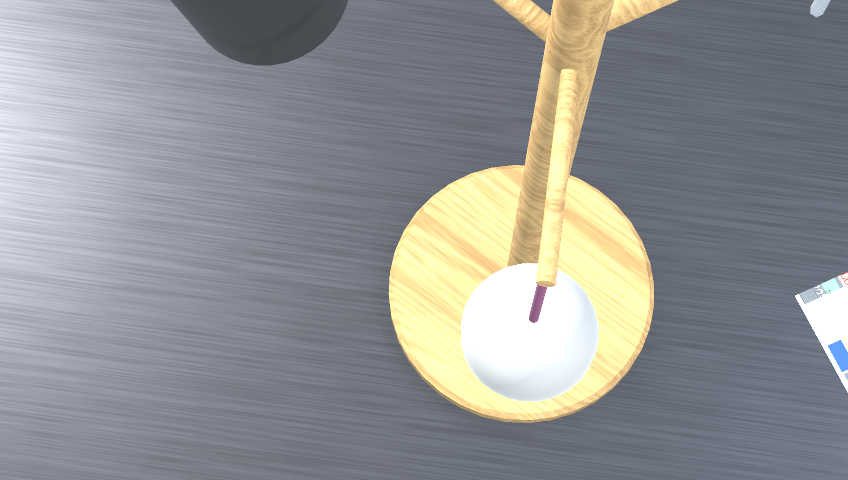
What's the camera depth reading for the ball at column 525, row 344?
The ball at column 525, row 344 is at a depth of 58.3 cm.

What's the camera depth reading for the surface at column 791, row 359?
The range from the camera to the surface at column 791, row 359 is 83.6 cm.

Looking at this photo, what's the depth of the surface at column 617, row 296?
In this image, the depth of the surface at column 617, row 296 is roughly 83.3 cm.

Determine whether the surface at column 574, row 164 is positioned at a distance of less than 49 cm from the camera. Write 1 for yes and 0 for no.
0

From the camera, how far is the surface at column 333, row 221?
From the lens, the surface at column 333, row 221 is about 86.2 cm away.

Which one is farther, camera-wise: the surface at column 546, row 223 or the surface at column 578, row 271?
Looking at the surface at column 546, row 223 and the surface at column 578, row 271, the one further back is the surface at column 578, row 271.

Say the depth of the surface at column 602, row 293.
The depth of the surface at column 602, row 293 is 83.3 cm.

